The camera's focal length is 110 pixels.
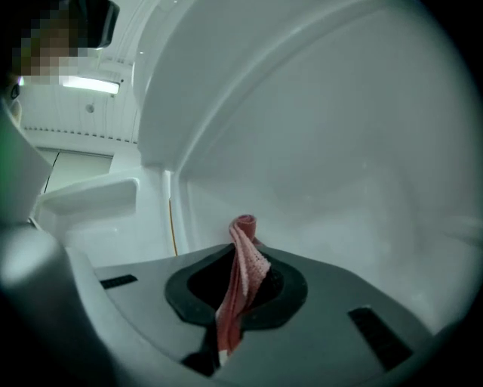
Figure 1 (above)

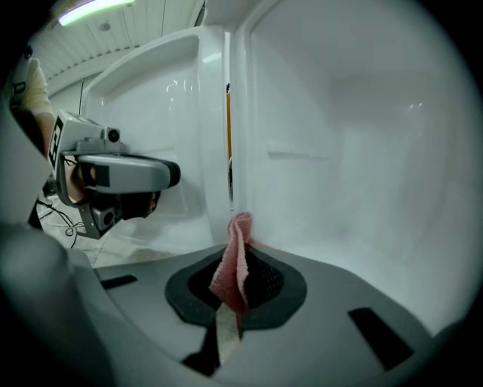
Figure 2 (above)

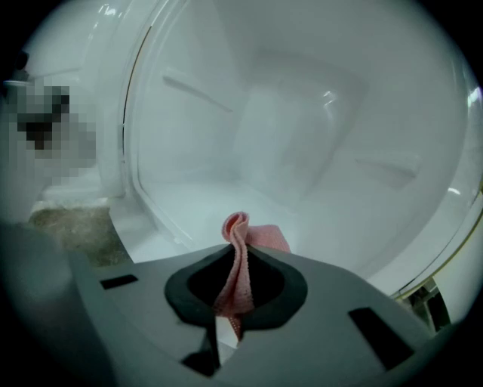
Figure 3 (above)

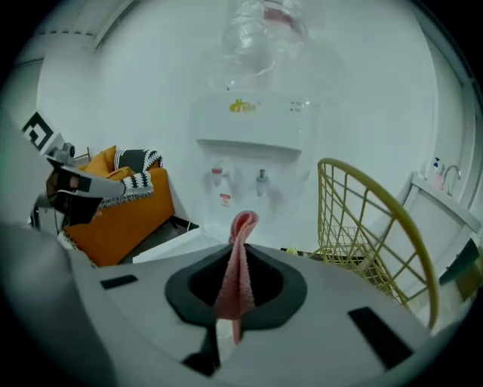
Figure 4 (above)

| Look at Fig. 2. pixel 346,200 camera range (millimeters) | 156 |
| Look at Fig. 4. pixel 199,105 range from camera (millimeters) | 220 |
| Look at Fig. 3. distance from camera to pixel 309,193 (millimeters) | 179 |
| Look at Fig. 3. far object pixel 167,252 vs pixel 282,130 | pixel 282,130 |
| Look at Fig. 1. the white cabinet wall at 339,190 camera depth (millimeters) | 134 |
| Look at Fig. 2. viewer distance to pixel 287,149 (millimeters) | 128 |
